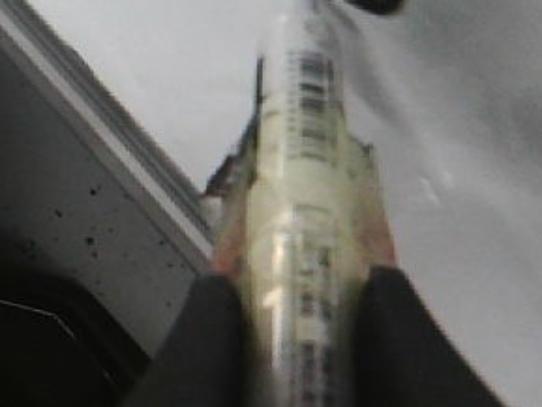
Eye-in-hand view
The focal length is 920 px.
The estimated depth of the point at <74, 188> from the camera is 1116 millimeters.
The depth at the point at <522, 10> is 139 millimeters.
The estimated depth of the point at <432, 342> from the camera is 96 millimeters.
The z-distance from the camera to the point at <308, 59> is 142 millimeters.
From where the picture was taken, the point at <299, 105> is about 135 millimeters away.
In camera coordinates, the point at <40, 336> has a depth of 994 millimeters.
